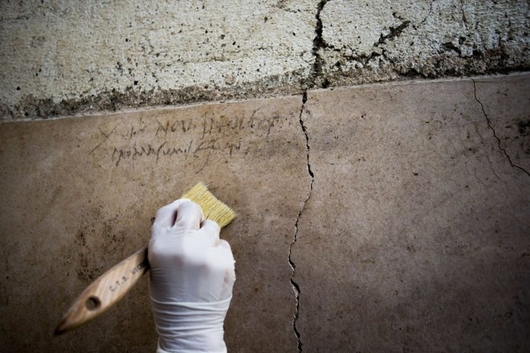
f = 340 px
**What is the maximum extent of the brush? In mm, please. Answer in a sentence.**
The estimated length of the brush is 196 millimetres.

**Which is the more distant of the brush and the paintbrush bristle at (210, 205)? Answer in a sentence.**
Of the brush and the paintbrush bristle at (210, 205), the one farther from the camera is the paintbrush bristle.

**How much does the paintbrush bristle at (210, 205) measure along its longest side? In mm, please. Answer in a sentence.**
The longest side of the paintbrush bristle at (210, 205) is approximately 67 millimetres.

